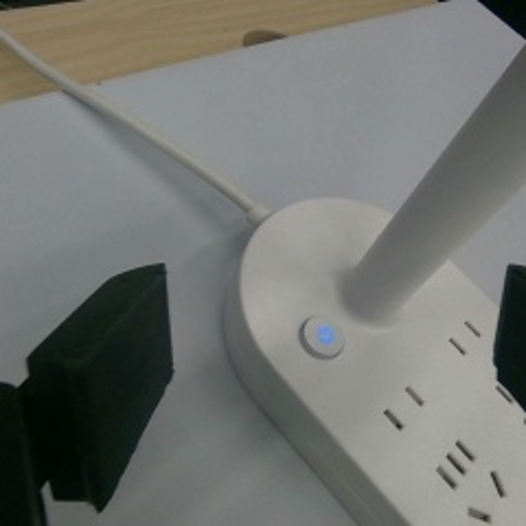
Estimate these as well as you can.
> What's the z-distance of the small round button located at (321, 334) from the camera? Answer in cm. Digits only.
16.5
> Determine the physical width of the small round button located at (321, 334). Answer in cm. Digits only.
1.5
